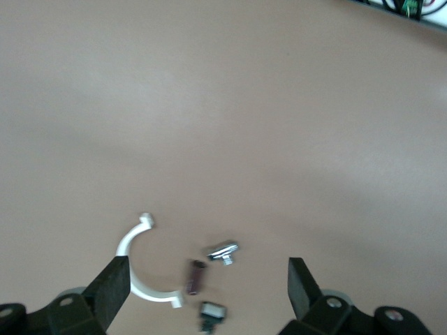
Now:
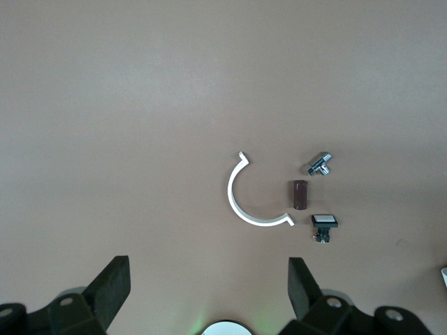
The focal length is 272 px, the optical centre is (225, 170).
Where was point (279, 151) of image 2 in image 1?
[186, 225]
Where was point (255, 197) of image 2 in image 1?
[149, 264]
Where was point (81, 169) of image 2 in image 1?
out of view
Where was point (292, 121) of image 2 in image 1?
[208, 198]
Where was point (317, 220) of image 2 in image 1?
[204, 310]
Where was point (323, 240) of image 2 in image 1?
[205, 332]
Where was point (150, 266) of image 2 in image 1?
hidden
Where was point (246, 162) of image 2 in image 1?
[148, 227]
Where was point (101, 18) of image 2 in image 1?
[40, 26]
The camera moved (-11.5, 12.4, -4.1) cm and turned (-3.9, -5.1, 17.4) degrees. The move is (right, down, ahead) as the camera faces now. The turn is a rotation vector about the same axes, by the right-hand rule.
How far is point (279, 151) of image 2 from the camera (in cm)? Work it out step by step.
Same point in image 1: (186, 225)
Lens distortion: small
Without the rotation = (186, 225) rotated by (3.9, 5.1, -17.4) degrees = (226, 211)
Shift in y = 211 - 151 = 60 px
Pixels from centre = 211 - 170 = 41 px
Depth = (focal length · move down - pixels from centre · move ahead) / shift = (272 · 12.4 - 41 · (-4.1)) / 60 = (3372.8 - (-168.1)) / 60 = 3540.9 / 60 = 59.0 cm
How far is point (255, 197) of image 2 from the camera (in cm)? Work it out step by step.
Same point in image 1: (149, 264)
Lens distortion: small
Without the rotation = (149, 264) rotated by (3.9, 5.1, -17.4) degrees = (203, 257)
Shift in y = 257 - 197 = 60 px
Pixels from centre = 257 - 170 = 87 px
Depth = (focal length · move down - pixels from centre · move ahead) / shift = (272 · 12.4 - 87 · (-4.1)) / 60 = (3372.8 - (-356.7)) / 60 = 3729.5 / 60 = 62.2 cm
